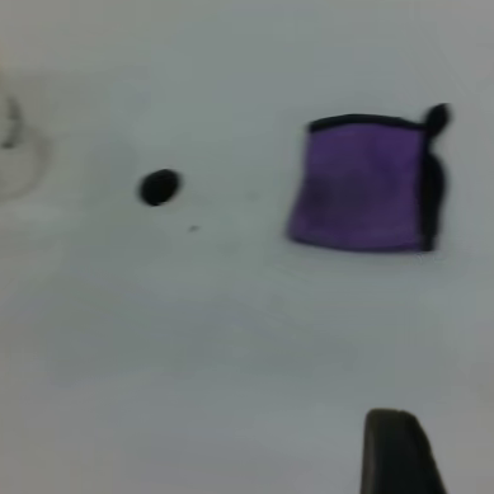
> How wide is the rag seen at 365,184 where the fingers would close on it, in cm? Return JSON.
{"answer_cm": 7.6}
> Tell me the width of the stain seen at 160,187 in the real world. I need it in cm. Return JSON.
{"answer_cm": 2.8}
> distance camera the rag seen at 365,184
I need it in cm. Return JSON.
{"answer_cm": 41.9}
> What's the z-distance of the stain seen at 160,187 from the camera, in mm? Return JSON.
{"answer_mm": 456}
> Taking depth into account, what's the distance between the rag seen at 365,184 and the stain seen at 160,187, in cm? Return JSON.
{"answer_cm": 12.0}
